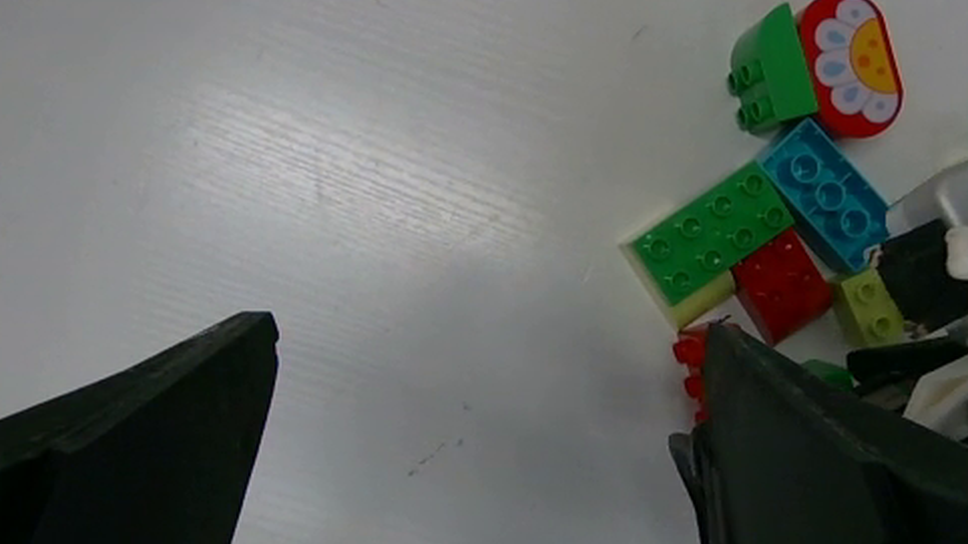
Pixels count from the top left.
Splitting the image down the middle, would the right piece hold more or less of the teal-blue lego at (840, 211) than the left piece? more
A puck slides from the red lego at (786, 294) horizontally toward the left border of the image. Will it go over the image's central vertical line? yes
